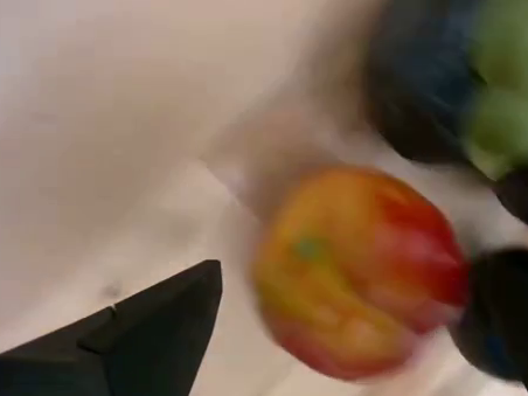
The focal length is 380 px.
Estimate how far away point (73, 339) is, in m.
0.062
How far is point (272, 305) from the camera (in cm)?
10.9
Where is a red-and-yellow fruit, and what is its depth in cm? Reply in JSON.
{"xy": [353, 275], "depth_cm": 10.0}
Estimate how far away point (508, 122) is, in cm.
8.9
